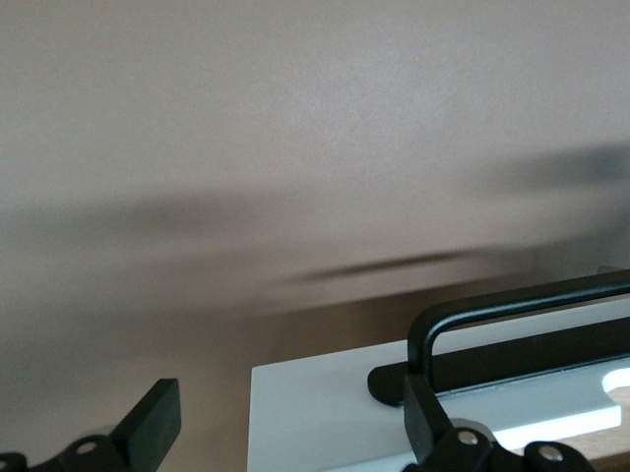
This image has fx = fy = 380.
In this image, the depth of the point at 409,184 is roughly 0.31 m.
Depth-wise, of the point at 32,383 and the point at 62,15, the nearer is the point at 62,15.
The z-distance from the camera to the point at 249,248 is 0.30 m.
The distance separating the point at 62,15 and the point at 464,191 is roughly 0.31 m.
The straight-line distance between the point at 249,248 and the point at 19,299 is 0.17 m.
Measured from the camera, the point at 157,247 is 0.28 m away.
The point at 464,191 is at a depth of 0.32 m.
